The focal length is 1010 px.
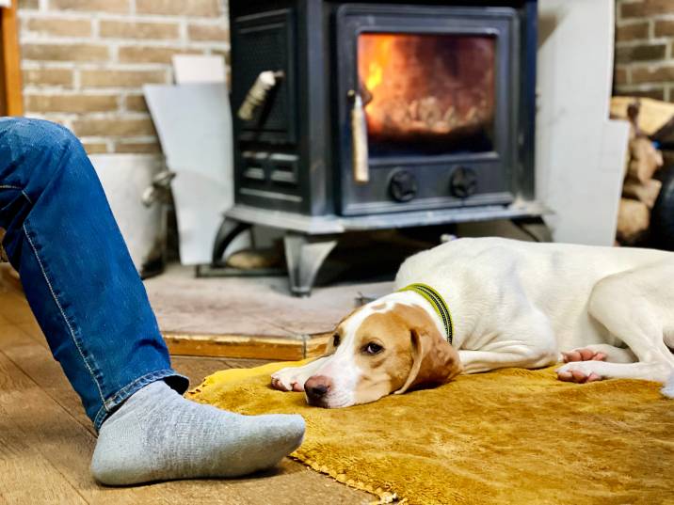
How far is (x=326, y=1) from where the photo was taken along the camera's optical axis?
3.07 m

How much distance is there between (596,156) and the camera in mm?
3770

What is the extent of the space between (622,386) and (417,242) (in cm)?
182

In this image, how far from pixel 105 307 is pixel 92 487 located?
0.31m

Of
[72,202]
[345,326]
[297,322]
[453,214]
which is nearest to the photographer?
[72,202]

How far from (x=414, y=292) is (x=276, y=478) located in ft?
2.31

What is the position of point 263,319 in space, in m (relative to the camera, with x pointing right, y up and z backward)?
(-0.21, -0.19, -2.85)

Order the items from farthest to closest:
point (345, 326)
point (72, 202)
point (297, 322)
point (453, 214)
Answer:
1. point (453, 214)
2. point (297, 322)
3. point (345, 326)
4. point (72, 202)

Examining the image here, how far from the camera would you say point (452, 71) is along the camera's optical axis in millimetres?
3352

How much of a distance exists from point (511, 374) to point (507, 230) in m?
1.56

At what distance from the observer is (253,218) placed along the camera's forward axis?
11.3 ft

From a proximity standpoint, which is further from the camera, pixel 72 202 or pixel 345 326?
pixel 345 326

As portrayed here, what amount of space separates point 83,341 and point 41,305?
10cm

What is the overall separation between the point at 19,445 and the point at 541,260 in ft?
4.38

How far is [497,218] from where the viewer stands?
11.3 ft

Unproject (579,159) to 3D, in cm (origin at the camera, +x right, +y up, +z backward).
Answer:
(92, 35, -380)

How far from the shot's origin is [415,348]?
212 cm

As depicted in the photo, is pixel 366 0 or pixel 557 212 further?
pixel 557 212

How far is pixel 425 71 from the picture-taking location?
331cm

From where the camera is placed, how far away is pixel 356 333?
212 cm

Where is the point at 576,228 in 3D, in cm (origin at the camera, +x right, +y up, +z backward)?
(90, 9, -379)

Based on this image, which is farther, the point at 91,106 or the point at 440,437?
the point at 91,106

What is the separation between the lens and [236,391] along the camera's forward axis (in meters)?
2.20
